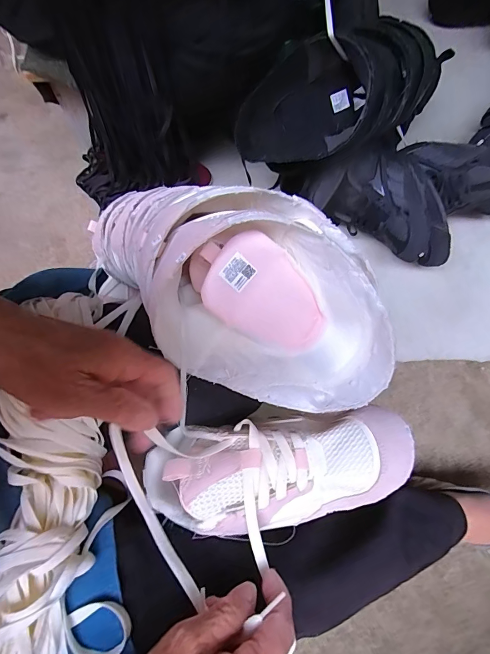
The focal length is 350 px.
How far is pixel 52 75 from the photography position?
1.966 ft

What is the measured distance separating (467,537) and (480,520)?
0.099ft

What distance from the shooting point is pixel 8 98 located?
2.917 feet

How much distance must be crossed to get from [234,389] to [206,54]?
0.487 meters

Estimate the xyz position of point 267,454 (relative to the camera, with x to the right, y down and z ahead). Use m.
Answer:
(0.018, 0.101, 0.279)

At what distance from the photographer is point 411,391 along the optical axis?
0.651m

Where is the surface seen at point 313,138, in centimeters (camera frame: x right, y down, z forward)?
(11.9, -32.8, 61.4)

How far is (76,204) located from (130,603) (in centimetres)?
77.6

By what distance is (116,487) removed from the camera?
35.8 cm

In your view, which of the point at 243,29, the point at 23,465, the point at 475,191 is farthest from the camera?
the point at 475,191

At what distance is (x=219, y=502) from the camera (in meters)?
0.269

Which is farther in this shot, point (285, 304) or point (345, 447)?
point (285, 304)

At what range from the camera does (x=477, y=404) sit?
2.109ft

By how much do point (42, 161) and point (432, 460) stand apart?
1061mm

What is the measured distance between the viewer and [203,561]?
28.6cm

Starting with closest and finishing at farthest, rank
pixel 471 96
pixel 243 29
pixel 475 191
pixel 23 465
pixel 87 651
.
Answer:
pixel 87 651 → pixel 23 465 → pixel 243 29 → pixel 475 191 → pixel 471 96

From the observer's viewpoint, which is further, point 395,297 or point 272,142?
point 395,297

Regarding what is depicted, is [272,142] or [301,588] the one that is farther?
[272,142]

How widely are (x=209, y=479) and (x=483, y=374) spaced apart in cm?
61.1

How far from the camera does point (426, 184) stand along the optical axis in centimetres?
60.0

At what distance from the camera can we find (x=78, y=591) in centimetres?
26.4

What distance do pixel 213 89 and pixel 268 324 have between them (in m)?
0.445

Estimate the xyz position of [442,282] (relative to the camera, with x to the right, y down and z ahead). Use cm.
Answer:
(39.3, -8.9, 70.0)
